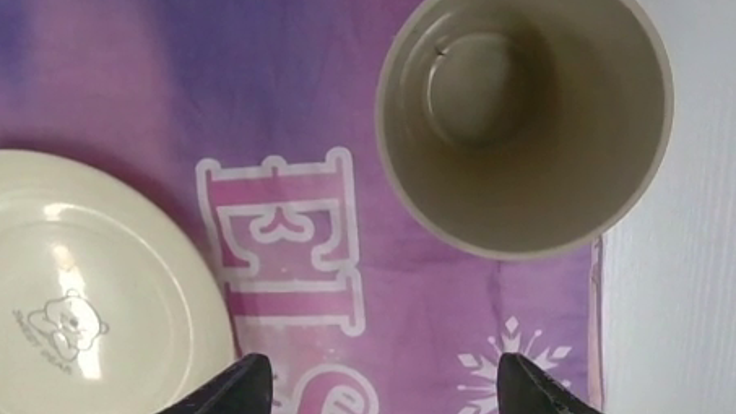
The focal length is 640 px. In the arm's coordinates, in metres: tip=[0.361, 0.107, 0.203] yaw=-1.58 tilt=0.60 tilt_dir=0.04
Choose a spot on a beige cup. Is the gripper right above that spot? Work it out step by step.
Beige cup: at (525, 91)
Going straight down, the gripper lands at: (397, 219)
Offset right in the image ~ 0.059 m
Offset up in the image ~ 0.063 m
Image right, in the arm's axes = (cos(yaw), sin(yaw)) = (cos(-1.58), sin(-1.58)) = (-0.009, -1.000)
Image up, in the arm's axes = (-sin(yaw), cos(yaw)) = (1.000, -0.009)
Move = offset right * image right + offset up * image up = 0.059 * (-0.009, -1.000) + 0.063 * (1.000, -0.009) = (0.062, -0.060) m
New position = tip + move = (0.361, 0.107) + (0.062, -0.060) = (0.423, 0.047) m
Length of the move = sqrt(0.062**2 + (-0.060)**2) = 0.086 m
Lined up (within 0.02 m)? 0.086 >= 0.02, so no
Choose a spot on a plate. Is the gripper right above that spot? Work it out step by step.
Plate: at (52, 312)
Going straight down, the gripper lands at: (397, 219)
Offset right in the image ~ -0.187 m
Offset up in the image ~ -0.055 m
Image right, in the arm's axes = (cos(yaw), sin(yaw)) = (cos(-1.58), sin(-1.58)) = (-0.009, -1.000)
Image up, in the arm's axes = (-sin(yaw), cos(yaw)) = (1.000, -0.009)
Move = offset right * image right + offset up * image up = -0.187 * (-0.009, -1.000) + (-0.055) * (1.000, -0.009) = (-0.053, 0.187) m
New position = tip + move = (0.361, 0.107) + (-0.053, 0.187) = (0.308, 0.294) m
Length of the move = sqrt((-0.053)**2 + 0.187**2) = 0.194 m
Lined up (within 0.02 m)? 0.194 >= 0.02, so no
